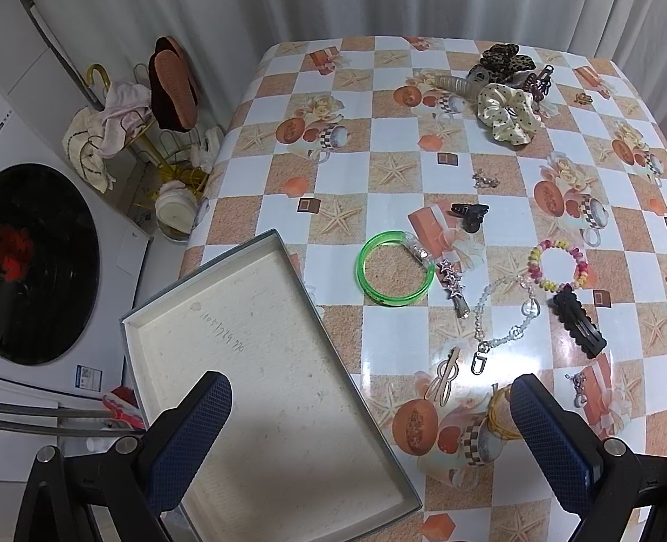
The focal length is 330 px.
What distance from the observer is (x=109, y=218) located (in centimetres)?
86.4

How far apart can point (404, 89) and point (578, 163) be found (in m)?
0.273

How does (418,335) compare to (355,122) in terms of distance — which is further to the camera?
(355,122)

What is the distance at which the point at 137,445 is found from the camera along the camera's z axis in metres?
0.070

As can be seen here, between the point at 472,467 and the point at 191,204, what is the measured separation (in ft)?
3.131

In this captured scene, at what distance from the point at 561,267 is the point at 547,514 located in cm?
26.1

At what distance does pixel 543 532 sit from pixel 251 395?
32.0 cm

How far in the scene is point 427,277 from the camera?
12.36 inches

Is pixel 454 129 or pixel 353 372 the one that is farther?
pixel 454 129

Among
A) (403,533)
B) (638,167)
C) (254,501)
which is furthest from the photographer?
(638,167)

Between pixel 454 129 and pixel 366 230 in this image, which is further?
pixel 454 129

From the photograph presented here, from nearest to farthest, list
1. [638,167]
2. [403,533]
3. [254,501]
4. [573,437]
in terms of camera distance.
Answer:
[573,437] < [403,533] < [254,501] < [638,167]

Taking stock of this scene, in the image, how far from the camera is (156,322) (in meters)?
0.345

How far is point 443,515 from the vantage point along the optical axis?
228 millimetres

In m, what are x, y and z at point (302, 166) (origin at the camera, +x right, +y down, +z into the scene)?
(-0.040, -0.128, 0.398)

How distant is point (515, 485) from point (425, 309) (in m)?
0.196

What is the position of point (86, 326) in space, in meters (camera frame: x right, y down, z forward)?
(-0.717, 0.149, 0.757)

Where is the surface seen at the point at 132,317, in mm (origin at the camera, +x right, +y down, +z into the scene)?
(-226, 49, 322)

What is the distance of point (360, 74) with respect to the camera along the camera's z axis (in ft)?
1.527

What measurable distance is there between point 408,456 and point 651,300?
1.099 feet

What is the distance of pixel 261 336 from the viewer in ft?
1.040

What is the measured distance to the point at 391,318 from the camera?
31.1 centimetres

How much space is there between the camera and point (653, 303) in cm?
25.4
